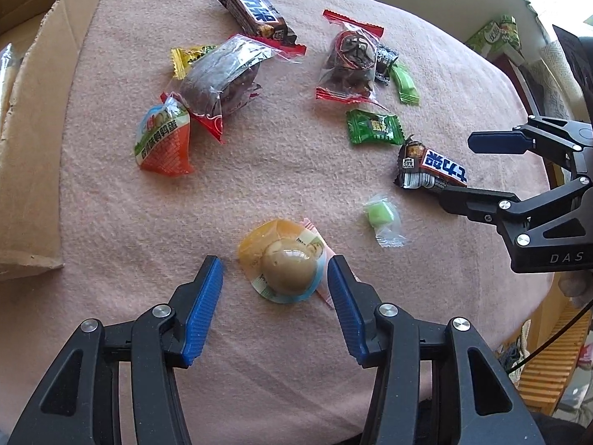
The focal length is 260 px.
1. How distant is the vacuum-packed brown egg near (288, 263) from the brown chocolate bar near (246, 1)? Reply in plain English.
distance from the brown chocolate bar near (246, 1) to the vacuum-packed brown egg near (288, 263) is roughly 17.8 cm
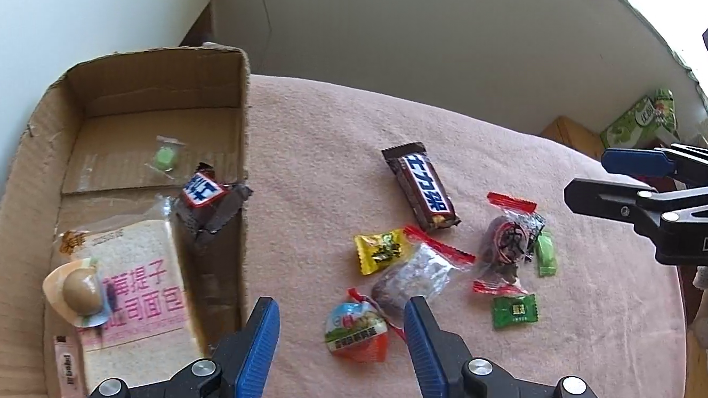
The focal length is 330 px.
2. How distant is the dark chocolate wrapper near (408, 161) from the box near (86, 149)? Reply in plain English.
distance from the box near (86, 149) to the dark chocolate wrapper near (408, 161) is roughly 26.5 cm
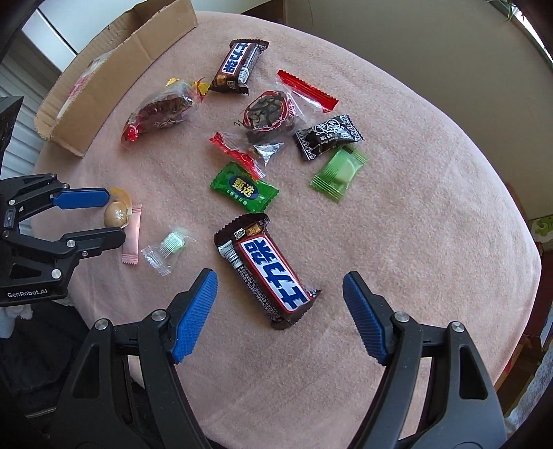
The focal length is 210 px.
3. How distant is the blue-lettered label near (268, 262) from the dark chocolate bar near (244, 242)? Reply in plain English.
distance from the dark chocolate bar near (244, 242) to the blue-lettered label near (268, 262) is roughly 1.9 cm
